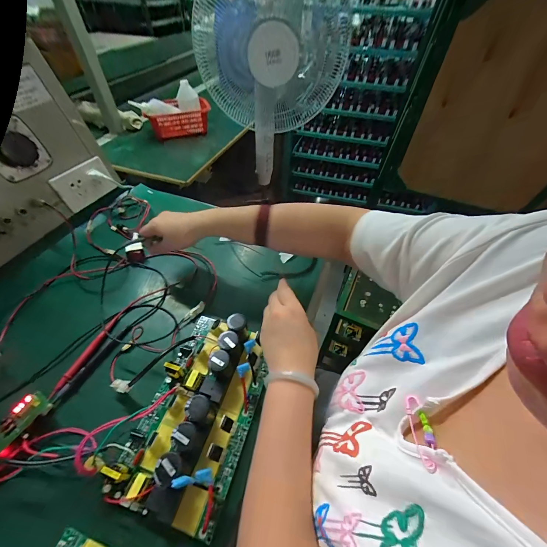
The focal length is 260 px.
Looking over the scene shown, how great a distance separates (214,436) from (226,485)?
0.177 ft

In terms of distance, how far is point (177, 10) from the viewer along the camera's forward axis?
5.847 feet

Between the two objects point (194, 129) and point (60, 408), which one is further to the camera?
point (194, 129)

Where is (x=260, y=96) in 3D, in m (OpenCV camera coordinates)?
(-0.035, -0.489, 0.707)

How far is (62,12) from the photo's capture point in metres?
0.637

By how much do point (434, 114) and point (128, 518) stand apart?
3.400 ft

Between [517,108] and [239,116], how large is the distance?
72.3 centimetres

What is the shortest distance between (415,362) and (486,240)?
0.441 ft

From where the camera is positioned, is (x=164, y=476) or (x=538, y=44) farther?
(x=538, y=44)

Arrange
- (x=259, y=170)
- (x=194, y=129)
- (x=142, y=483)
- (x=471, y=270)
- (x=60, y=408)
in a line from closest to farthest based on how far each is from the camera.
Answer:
(x=471, y=270)
(x=142, y=483)
(x=60, y=408)
(x=194, y=129)
(x=259, y=170)

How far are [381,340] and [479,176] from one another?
880 millimetres

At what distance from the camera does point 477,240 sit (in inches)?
9.66

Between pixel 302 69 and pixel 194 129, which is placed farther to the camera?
pixel 302 69

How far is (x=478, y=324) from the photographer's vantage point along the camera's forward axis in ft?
0.723

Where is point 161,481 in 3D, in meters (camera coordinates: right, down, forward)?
(-0.116, 0.216, 0.265)

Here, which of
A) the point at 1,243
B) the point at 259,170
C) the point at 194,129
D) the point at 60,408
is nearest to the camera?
the point at 60,408

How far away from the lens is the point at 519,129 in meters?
0.687

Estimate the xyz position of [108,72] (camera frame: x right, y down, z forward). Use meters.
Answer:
(-1.058, -1.292, 1.642)

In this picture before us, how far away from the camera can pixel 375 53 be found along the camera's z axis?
1.002 metres

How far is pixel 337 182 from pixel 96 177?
1.166m

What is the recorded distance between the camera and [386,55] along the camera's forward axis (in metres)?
0.980

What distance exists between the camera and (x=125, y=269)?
1.642 feet

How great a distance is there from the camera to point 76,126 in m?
0.516
